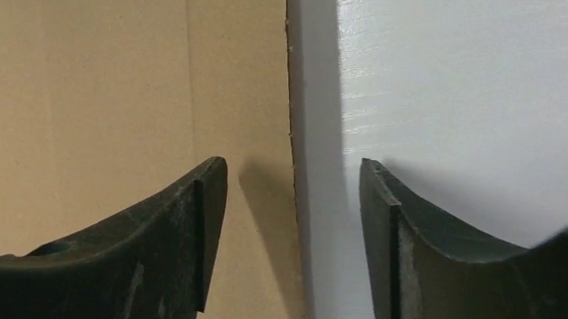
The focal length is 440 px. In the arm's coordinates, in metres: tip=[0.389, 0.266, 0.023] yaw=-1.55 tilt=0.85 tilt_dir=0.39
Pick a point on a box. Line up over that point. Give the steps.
Box: pixel (77, 67)
Where the gripper would land: (306, 163)
Gap right in the image ≈ -0.111 m
Gap up in the image ≈ 0.034 m
Image right, in the arm's axes = (cos(yaw), sin(yaw)) = (cos(-1.55), sin(-1.55)) = (0.021, -1.000)
Image up, in the arm's axes = (-sin(yaw), cos(yaw)) = (1.000, 0.021)
Move = gap right × image right + gap up × image up = -0.111 × (0.021, -1.000) + 0.034 × (1.000, 0.021) = (0.032, 0.112) m
Goal = tip + move = (0.389, 0.266) + (0.032, 0.112) = (0.421, 0.378) m
Length of the move = √(0.032² + 0.112²) = 0.116 m
Already lined up (within 0.02 m)? 0.116 ≥ 0.02, so no
